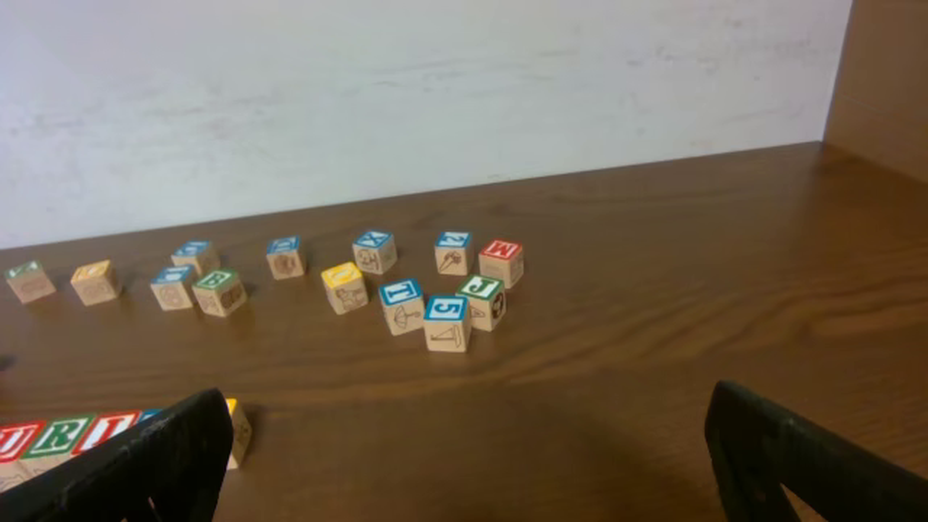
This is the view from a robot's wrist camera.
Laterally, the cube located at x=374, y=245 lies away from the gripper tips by eight centimetres to the left.
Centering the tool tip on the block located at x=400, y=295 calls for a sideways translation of five centimetres to the left.
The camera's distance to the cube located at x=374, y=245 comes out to forty-four centimetres.
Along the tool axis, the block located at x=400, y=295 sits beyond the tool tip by twenty-five centimetres.
